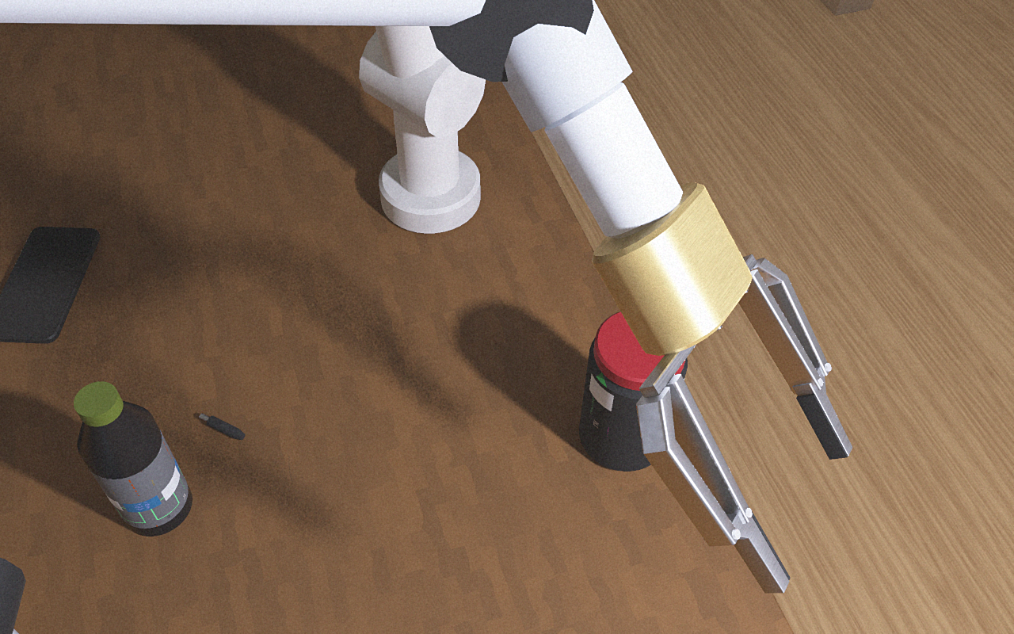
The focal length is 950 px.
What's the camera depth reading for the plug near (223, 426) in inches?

32.8

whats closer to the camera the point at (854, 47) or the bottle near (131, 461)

bottle near (131, 461)

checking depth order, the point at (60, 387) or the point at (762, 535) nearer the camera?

point at (762, 535)

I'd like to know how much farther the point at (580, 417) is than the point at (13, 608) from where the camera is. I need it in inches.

11.7

